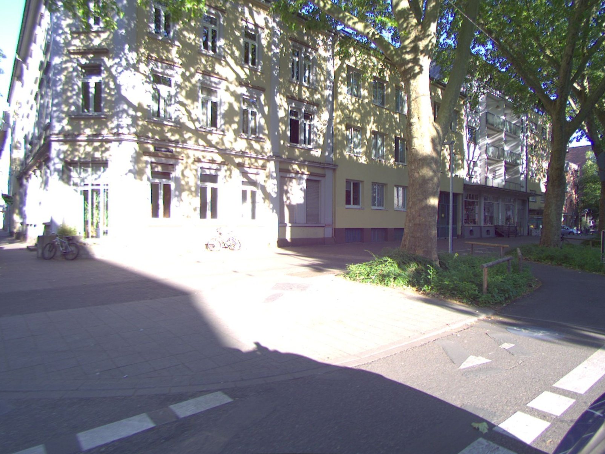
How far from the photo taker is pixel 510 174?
42714mm

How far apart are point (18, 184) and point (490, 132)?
44010 mm

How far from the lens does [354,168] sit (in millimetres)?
24182

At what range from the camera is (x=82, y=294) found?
7.54 m

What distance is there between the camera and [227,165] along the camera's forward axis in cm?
1832

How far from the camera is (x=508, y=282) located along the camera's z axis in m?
8.63

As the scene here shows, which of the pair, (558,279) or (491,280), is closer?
(491,280)

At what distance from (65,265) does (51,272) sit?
165cm

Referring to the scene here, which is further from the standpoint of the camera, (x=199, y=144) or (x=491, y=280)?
(x=199, y=144)

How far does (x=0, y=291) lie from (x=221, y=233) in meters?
10.7

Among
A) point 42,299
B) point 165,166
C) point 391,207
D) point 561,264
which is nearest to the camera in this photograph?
point 42,299

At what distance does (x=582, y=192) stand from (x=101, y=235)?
94573 mm

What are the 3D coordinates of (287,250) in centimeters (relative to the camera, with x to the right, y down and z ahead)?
(-68, 107, 1792)

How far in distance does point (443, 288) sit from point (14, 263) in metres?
13.7

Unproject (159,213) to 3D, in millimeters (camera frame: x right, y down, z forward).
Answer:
(-6288, -577, 16400)

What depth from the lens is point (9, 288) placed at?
809 cm

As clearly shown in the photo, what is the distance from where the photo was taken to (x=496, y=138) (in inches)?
1556

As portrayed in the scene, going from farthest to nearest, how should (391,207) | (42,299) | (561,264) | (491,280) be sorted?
(391,207), (561,264), (491,280), (42,299)

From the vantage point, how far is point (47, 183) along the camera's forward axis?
57.7 feet

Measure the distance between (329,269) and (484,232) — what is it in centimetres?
2990

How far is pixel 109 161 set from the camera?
15.0 meters

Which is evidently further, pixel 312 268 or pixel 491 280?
pixel 312 268

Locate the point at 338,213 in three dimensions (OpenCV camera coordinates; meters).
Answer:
(2.21, -0.83, 23.26)
